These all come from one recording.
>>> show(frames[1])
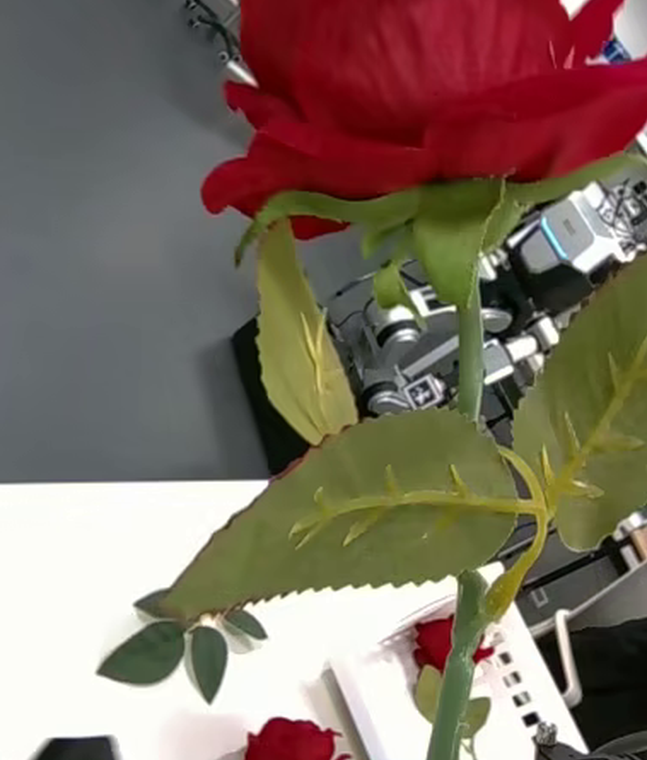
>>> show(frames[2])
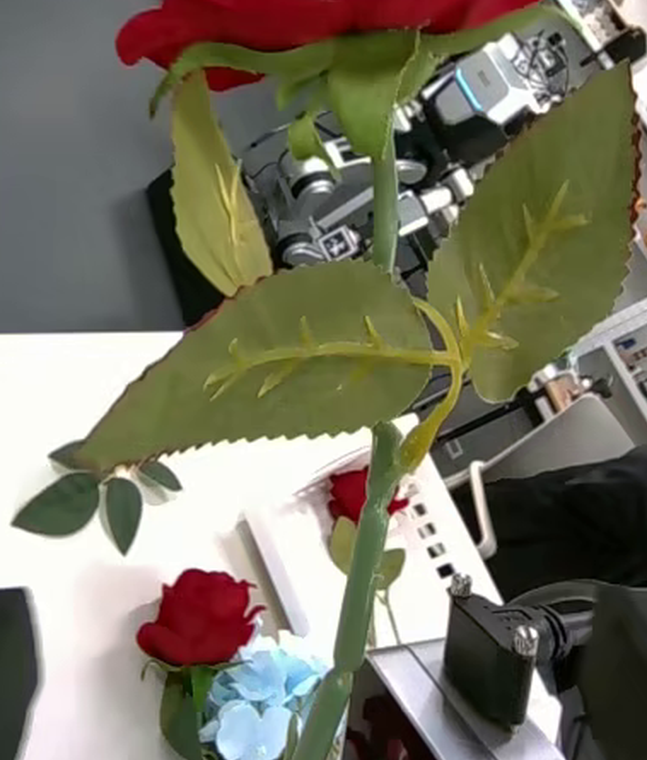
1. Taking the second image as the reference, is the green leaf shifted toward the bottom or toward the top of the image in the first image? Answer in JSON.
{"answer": "toward the bottom"}
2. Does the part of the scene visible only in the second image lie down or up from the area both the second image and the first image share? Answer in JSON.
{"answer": "down"}
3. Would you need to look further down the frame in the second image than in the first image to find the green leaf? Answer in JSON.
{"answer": "no"}
